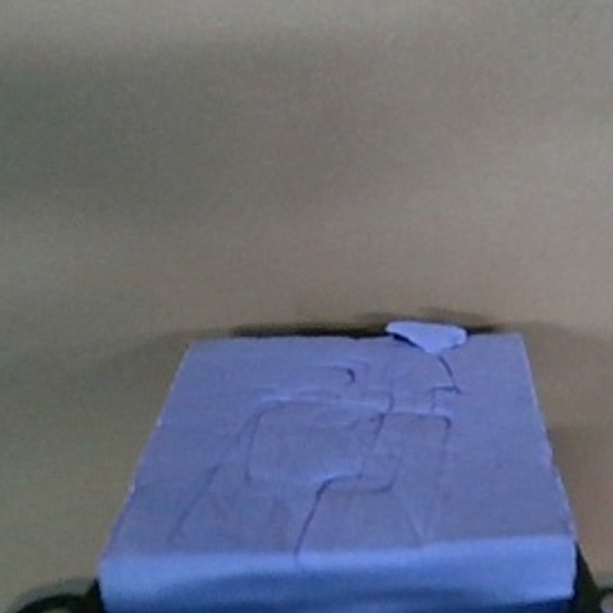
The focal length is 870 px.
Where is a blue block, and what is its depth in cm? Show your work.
Position in the image: (342, 551)
Edges: (113, 533), (573, 533)
Span in the image = 573 - 113 = 460 px
Real span ≈ 6.1 cm
Depth = focal length × real span / span in the image = 870 × 6.1 / 460 = 11.5 cm
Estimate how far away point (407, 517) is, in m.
0.118
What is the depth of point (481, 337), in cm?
16.5
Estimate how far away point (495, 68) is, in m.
0.155
